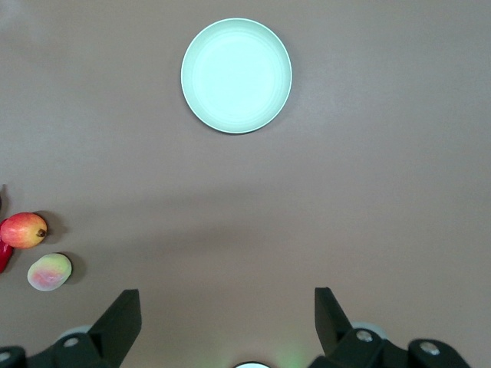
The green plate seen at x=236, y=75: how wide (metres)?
Around 0.226 metres across.
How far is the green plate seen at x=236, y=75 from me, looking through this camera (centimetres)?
I'd say 61.2 centimetres.
